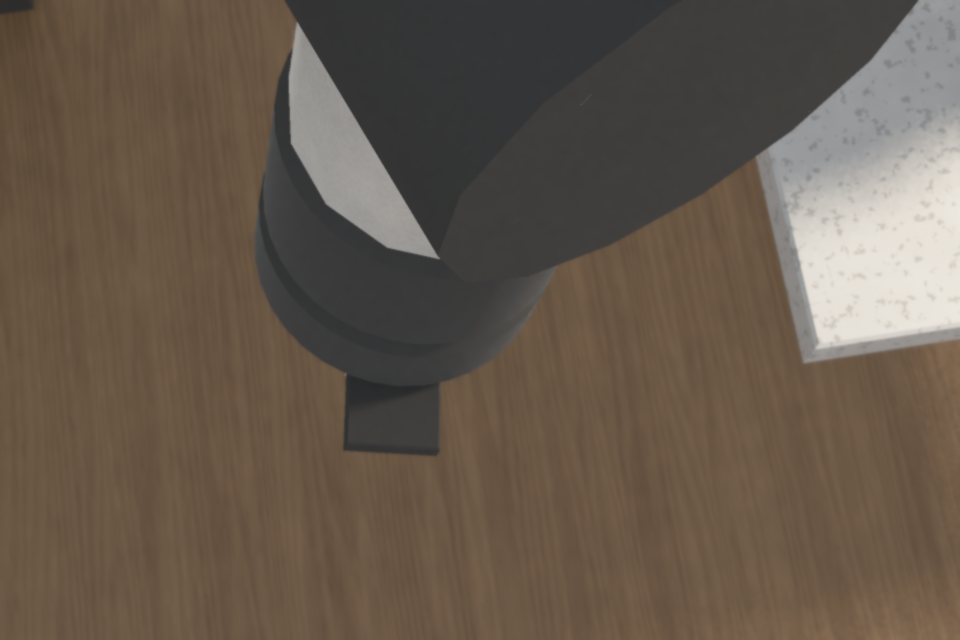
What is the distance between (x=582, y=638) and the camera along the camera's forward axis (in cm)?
141.6

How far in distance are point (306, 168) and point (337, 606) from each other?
1214mm

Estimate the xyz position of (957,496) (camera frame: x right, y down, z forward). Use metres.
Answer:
(0.502, 0.186, 1.452)

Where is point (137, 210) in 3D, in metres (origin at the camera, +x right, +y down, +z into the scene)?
(-0.386, -0.123, 1.555)

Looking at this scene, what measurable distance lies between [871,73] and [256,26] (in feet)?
3.471

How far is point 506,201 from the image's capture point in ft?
0.625

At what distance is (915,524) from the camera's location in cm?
144.4

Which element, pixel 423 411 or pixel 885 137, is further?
pixel 885 137

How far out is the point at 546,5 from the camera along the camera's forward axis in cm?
16.7

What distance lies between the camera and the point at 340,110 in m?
0.235

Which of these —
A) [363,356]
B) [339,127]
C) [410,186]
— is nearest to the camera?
[410,186]

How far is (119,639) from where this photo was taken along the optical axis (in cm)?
142.2

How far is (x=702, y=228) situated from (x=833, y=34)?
1.353 m

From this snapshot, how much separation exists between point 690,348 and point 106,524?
0.651 meters

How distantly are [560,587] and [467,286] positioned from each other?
3.930ft

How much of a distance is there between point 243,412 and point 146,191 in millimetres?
284

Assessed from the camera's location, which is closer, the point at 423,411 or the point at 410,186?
the point at 410,186

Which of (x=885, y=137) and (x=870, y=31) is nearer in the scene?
(x=870, y=31)

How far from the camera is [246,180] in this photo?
5.130 ft

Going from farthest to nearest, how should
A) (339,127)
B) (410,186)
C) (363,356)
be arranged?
(363,356)
(339,127)
(410,186)

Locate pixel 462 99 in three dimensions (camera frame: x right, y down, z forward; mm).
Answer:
(-2, -28, 175)

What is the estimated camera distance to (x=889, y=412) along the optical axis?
4.848 ft

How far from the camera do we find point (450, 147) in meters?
0.178
